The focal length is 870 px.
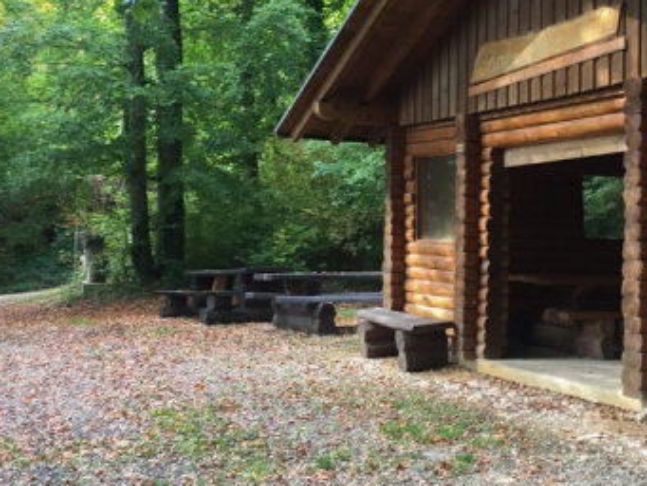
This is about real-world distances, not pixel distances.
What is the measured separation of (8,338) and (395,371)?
772 cm

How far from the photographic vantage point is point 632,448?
697 centimetres

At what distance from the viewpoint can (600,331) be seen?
10.7 metres

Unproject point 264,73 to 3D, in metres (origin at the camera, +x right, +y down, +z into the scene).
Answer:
(-1.38, -4.01, 20.61)

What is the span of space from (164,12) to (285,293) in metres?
7.91

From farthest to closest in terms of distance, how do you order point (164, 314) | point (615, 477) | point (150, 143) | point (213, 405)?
point (150, 143) → point (164, 314) → point (213, 405) → point (615, 477)

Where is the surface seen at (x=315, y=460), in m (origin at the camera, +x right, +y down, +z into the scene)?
(-0.05, 1.71, 7.05)

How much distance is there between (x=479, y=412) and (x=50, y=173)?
14.0 meters

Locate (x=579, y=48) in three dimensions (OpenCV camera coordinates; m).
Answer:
(2.64, -2.00, 8.76)

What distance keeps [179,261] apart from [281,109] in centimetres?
449

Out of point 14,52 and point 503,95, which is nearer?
point 503,95

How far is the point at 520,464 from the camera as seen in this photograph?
264 inches

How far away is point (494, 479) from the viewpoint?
6.33 m

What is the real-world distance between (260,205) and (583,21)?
13714mm

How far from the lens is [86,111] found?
64.3 ft

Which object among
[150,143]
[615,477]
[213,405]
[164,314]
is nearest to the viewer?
[615,477]

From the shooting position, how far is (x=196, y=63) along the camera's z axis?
66.2 feet

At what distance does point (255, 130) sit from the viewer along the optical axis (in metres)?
21.4

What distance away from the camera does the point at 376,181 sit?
66.4ft

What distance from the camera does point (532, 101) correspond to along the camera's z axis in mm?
9593

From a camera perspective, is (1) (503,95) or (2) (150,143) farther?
(2) (150,143)

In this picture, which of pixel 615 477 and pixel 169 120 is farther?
pixel 169 120

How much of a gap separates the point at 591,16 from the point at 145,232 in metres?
14.8
